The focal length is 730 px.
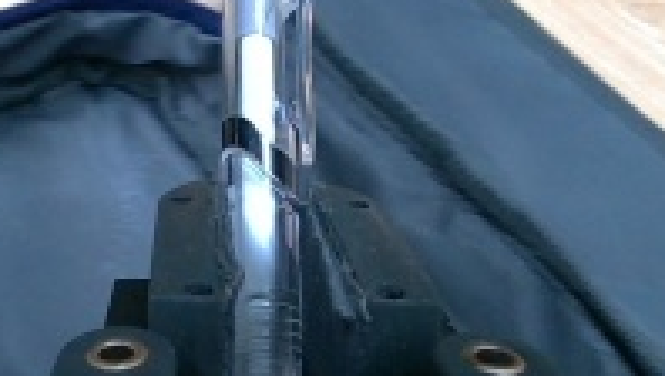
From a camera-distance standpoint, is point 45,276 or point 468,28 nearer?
point 45,276

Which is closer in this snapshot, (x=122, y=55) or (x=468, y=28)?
(x=122, y=55)

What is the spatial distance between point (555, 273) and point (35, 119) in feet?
0.445

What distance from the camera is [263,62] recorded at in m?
0.108

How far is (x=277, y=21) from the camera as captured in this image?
0.114 meters

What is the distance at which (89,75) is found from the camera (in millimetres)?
203

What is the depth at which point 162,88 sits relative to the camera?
205mm

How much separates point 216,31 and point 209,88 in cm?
1.7

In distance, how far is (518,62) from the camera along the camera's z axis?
0.751 feet

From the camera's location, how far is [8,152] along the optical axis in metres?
0.182

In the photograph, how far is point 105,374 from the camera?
65 millimetres

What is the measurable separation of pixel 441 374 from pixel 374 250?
0.019m

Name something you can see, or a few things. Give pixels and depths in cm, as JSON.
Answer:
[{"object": "open case", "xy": [45, 206], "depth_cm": 17.8}, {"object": "pen", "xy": [267, 135], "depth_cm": 10.2}]

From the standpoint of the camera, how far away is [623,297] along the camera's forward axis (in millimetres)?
165

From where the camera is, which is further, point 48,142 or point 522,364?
point 48,142

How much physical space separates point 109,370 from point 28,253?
117mm

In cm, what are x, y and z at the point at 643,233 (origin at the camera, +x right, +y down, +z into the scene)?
(7.3, 1.1, 19.1)

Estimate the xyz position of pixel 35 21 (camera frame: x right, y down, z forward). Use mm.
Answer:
(-73, -41, 171)
